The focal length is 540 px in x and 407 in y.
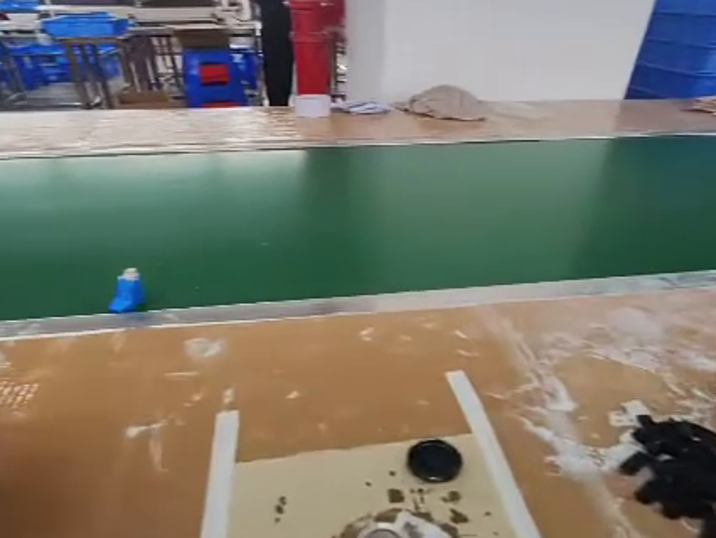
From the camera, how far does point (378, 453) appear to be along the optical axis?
1.225 feet

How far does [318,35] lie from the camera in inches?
69.10

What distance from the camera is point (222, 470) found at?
1.212 feet

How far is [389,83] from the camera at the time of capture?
1296mm

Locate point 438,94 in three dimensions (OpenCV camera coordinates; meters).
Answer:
(0.194, -0.555, 1.241)

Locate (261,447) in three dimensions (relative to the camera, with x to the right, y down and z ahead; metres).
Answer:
(-0.064, 0.159, 0.384)

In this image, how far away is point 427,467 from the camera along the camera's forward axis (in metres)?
0.365

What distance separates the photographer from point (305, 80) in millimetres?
1892

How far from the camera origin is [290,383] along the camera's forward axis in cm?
44.0

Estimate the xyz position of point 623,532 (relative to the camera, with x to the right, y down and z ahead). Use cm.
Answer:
(15.6, 20.2, 33.1)

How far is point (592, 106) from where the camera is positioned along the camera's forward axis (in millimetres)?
1351

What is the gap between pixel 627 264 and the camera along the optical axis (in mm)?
1693
